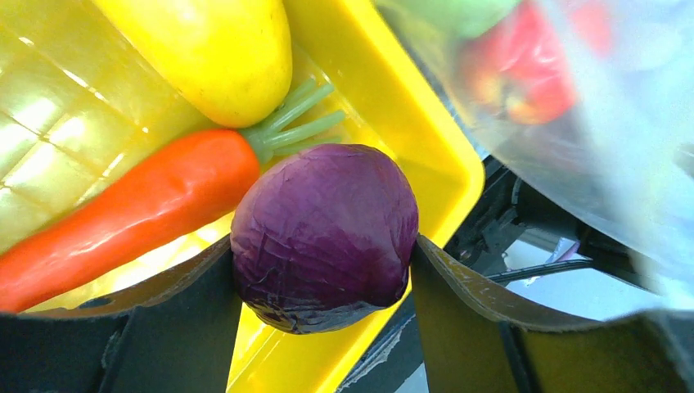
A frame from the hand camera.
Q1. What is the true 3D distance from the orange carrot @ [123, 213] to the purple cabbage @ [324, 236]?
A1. Straight line: 98 mm.

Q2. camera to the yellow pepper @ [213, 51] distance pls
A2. About 132 mm from the camera.

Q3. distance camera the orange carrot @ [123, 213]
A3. 149 mm or so.

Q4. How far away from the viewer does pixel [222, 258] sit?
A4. I'd say 110 mm.

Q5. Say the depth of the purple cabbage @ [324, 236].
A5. I'd estimate 106 mm.

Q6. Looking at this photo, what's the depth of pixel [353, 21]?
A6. The camera is 148 mm from pixel [353, 21].

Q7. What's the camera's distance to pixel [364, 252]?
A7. 108 mm from the camera.

